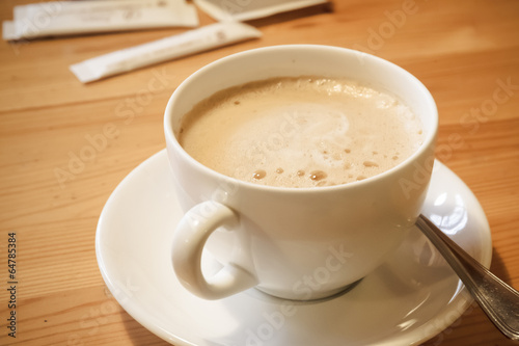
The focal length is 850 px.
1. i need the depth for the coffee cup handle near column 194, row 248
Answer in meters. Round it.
Somewhere near 0.26 m.
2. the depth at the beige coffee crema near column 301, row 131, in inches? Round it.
The camera is 13 in from the beige coffee crema near column 301, row 131.
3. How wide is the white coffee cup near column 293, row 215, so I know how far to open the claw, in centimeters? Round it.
It measures about 10 cm.
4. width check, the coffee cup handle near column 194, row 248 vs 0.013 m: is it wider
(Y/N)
Y
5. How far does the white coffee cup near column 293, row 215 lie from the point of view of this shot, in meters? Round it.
Estimated at 0.27 m.
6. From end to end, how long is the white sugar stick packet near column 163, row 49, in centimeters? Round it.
About 11 cm, I think.
